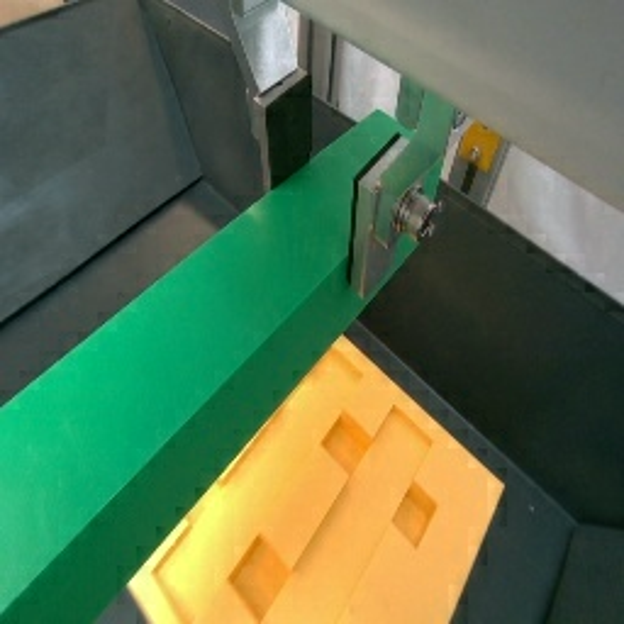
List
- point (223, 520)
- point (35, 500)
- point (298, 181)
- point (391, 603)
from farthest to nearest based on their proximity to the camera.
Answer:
1. point (223, 520)
2. point (391, 603)
3. point (298, 181)
4. point (35, 500)

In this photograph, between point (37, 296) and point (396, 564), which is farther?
point (37, 296)

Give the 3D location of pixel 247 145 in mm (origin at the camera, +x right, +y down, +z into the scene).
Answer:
(-70, -152, 462)

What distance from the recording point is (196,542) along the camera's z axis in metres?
0.283

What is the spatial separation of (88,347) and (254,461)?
0.229 meters

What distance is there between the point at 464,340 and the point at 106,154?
1.478 feet

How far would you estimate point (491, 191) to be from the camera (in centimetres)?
38.9

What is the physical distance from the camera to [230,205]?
0.525m

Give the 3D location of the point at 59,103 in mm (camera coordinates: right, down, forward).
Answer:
(-293, -186, 449)

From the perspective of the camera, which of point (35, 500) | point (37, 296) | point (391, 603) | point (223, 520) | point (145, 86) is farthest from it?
point (145, 86)

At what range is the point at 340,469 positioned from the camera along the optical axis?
1.003 ft

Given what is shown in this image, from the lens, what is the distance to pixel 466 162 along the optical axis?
0.363m

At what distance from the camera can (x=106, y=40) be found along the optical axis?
478 mm

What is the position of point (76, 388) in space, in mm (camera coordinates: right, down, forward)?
(-59, 15, 97)

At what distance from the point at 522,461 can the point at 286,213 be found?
34.4 cm

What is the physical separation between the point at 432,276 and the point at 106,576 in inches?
12.80

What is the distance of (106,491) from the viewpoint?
0.085 m

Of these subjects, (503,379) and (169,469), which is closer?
(169,469)

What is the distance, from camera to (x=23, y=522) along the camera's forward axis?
3.22 inches

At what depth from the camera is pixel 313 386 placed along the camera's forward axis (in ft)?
1.152

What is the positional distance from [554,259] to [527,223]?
145 mm

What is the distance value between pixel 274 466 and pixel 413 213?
0.813 ft

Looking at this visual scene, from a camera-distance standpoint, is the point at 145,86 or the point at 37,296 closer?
the point at 37,296
